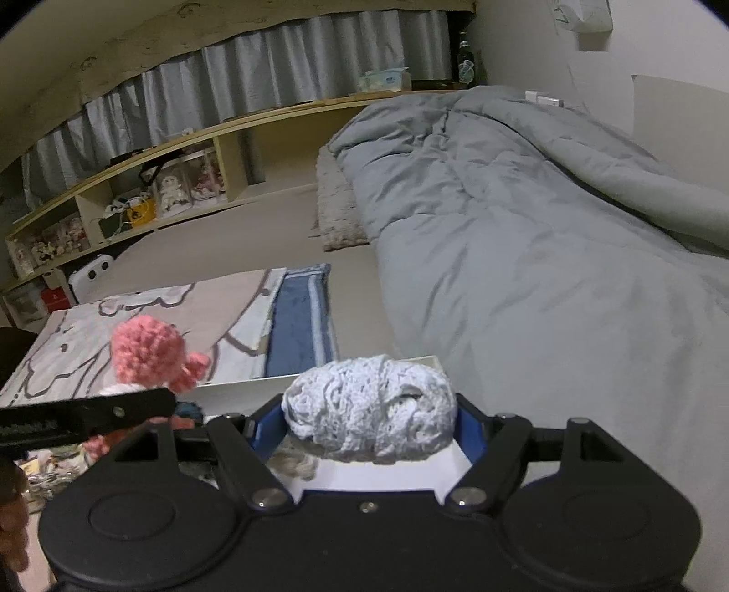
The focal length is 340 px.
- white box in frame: yes
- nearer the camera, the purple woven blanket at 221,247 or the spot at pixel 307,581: not in frame
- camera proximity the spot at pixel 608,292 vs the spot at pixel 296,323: the spot at pixel 608,292
